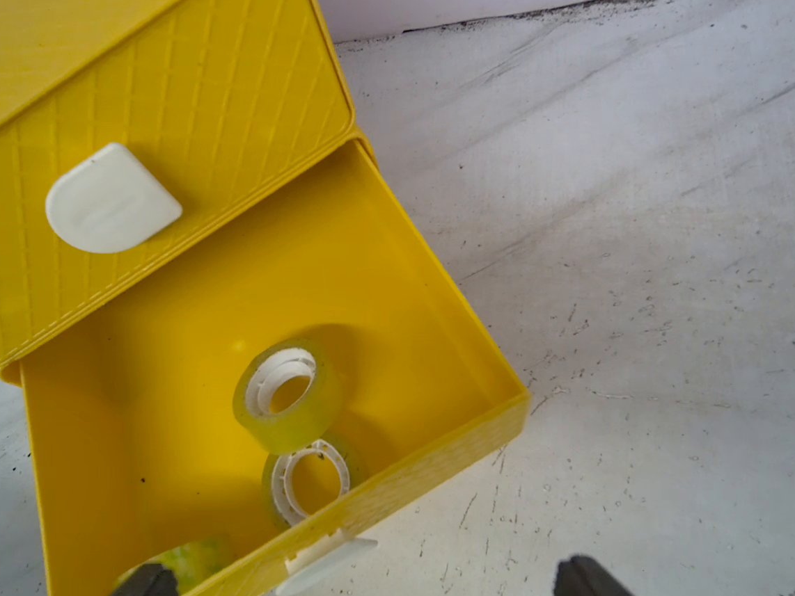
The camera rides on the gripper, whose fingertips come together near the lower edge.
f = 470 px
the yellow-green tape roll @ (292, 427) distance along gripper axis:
0.096 metres.
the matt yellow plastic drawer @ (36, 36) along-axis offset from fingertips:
0.117 metres.
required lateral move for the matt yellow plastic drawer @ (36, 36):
Left.
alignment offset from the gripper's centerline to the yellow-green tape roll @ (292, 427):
0.030 metres left, 0.040 metres down.
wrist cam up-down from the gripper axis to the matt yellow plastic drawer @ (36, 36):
0.097 metres up.
